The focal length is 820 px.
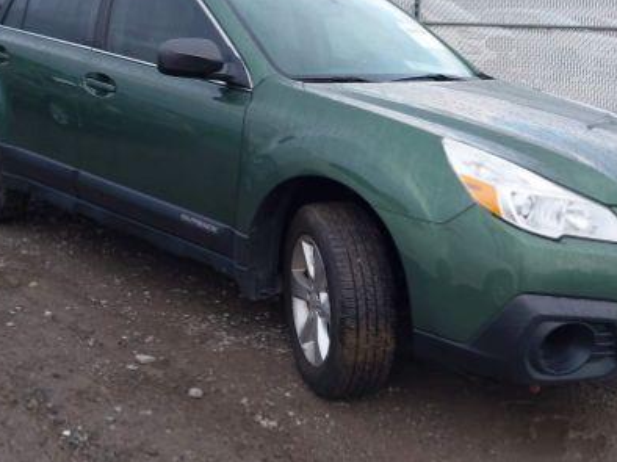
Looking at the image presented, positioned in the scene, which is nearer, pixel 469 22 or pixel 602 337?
pixel 602 337

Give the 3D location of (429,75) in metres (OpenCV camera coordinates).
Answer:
(0.59, -0.75, 3.96)

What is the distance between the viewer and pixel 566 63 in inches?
372

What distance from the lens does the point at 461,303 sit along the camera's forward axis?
279cm

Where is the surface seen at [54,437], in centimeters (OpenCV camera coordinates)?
(-90, 73, 299)

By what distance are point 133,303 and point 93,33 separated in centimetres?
142

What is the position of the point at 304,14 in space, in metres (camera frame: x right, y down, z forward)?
(-0.02, -1.05, 3.96)

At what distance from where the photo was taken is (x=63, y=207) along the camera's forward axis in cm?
461

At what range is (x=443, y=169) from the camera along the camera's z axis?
285 centimetres

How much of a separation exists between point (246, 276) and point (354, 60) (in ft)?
3.76

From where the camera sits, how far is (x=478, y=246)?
8.94 ft

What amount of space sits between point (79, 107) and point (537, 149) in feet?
8.03

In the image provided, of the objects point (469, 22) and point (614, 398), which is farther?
point (469, 22)

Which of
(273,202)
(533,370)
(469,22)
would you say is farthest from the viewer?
(469,22)

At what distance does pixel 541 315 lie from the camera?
2.67 m

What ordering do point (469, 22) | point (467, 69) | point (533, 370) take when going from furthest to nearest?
point (469, 22), point (467, 69), point (533, 370)

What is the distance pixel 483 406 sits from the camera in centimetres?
337

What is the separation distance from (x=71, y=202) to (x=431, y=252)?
7.86ft

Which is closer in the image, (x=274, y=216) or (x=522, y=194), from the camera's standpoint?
(x=522, y=194)

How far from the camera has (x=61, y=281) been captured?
175 inches

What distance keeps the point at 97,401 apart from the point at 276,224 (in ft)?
3.27

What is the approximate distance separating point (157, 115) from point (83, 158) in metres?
0.69

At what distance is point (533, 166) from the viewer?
281cm
